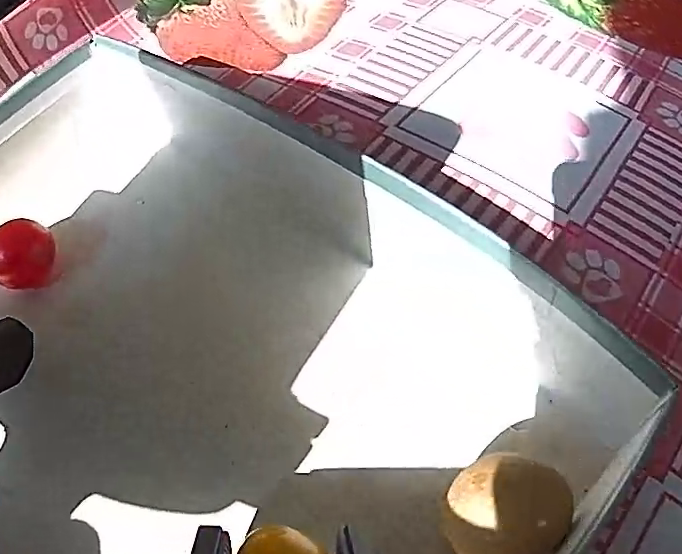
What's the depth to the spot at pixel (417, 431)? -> 5.5 inches
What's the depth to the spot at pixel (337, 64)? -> 9.0 inches
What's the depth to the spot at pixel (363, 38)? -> 9.3 inches
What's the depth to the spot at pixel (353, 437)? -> 5.5 inches
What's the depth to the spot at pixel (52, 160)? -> 7.7 inches
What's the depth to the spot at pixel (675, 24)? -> 9.6 inches
